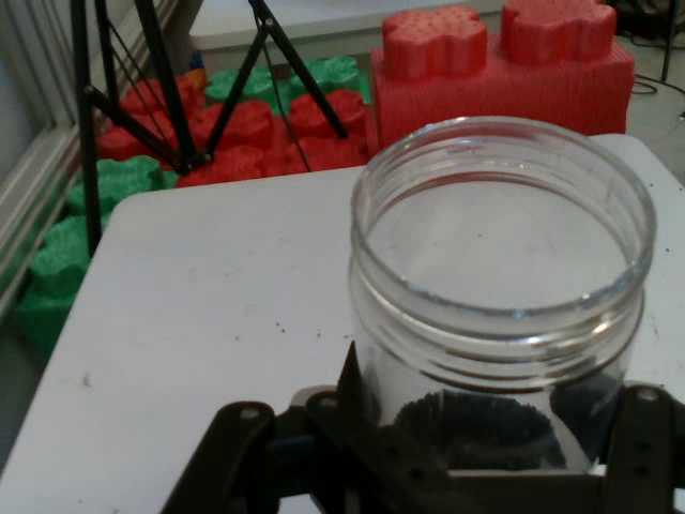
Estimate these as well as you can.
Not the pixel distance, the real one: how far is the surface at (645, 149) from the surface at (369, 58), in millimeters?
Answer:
661 mm
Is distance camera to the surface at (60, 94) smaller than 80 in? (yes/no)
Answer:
yes
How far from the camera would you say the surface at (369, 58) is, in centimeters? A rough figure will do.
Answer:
126 cm
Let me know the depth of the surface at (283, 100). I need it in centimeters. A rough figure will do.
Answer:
113 cm
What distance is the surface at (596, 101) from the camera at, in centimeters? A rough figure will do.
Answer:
79 cm
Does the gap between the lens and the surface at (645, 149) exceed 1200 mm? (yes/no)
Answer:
no
